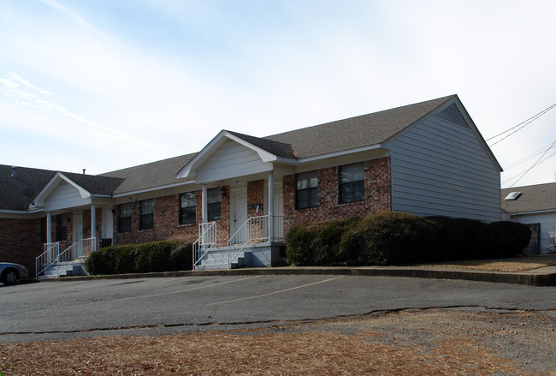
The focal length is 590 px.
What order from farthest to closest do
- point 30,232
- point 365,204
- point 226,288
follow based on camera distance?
point 30,232 → point 365,204 → point 226,288

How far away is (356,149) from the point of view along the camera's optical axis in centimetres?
1727

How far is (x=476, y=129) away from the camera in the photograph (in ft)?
72.7

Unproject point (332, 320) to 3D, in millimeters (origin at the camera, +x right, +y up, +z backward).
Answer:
(791, -1931, -8609)

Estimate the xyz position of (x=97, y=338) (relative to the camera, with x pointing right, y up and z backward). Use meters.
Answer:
(-2.26, -1.89, -7.42)

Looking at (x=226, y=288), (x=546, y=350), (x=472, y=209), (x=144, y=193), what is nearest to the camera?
(x=546, y=350)

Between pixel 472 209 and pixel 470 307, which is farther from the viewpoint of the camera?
pixel 472 209

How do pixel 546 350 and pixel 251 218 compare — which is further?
pixel 251 218

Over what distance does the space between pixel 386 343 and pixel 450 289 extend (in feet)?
16.3

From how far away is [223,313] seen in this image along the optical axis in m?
9.57

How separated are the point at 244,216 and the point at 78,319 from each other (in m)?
12.1

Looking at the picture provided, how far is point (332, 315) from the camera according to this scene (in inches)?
354

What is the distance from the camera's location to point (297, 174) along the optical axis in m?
19.7

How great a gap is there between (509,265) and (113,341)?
9.61m

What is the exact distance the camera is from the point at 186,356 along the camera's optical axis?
595 centimetres

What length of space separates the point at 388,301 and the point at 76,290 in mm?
9469

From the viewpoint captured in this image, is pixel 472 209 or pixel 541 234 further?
pixel 541 234

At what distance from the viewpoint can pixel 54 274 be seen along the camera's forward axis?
84.3 ft

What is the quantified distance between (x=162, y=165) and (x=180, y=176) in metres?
6.84

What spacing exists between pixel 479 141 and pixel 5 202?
22091 millimetres

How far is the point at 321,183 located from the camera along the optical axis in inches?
741

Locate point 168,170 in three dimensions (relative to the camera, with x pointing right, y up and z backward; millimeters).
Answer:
(-4866, 757, -26172)

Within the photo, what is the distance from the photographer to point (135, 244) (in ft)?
74.8
